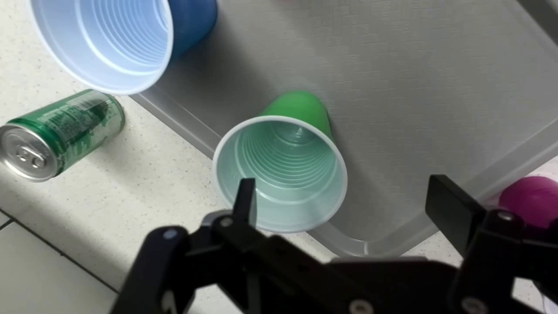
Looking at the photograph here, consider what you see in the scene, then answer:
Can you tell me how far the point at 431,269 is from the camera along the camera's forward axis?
0.292 ft

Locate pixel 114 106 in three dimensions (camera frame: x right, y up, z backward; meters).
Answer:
(-0.177, 0.050, -0.337)

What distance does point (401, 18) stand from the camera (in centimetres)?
26.7

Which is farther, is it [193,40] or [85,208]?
[85,208]

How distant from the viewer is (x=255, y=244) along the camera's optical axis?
0.312 ft

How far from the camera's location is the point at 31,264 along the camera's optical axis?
1.436ft

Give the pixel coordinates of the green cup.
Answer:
(305, 105)

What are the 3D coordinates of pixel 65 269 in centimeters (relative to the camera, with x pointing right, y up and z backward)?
(-31.5, -16.9, -46.3)

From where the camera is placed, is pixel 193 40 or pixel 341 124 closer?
pixel 193 40

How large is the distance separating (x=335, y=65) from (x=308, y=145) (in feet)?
0.269

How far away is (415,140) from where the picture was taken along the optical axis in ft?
1.026

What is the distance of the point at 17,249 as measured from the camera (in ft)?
1.434

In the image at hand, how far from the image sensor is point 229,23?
0.290m

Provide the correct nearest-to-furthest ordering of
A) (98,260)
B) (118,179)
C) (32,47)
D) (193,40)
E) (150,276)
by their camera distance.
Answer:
(150,276), (193,40), (32,47), (118,179), (98,260)

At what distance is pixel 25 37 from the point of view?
331 millimetres

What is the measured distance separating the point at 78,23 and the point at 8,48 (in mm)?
194

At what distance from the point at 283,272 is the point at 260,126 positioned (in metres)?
0.218

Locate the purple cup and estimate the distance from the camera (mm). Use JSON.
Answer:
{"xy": [529, 198], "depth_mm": 295}

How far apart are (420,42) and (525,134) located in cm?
13.2
